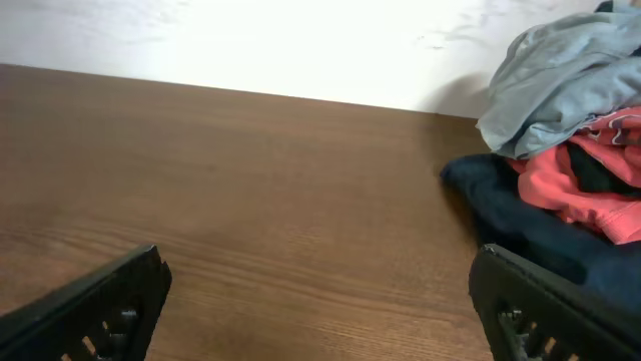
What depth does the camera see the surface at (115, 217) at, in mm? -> 350mm
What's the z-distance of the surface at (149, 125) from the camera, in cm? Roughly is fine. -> 52cm
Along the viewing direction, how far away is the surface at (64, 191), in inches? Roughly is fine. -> 15in
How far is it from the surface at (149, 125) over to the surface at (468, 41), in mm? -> 528mm
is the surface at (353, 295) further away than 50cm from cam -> no
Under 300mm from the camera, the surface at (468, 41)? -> no
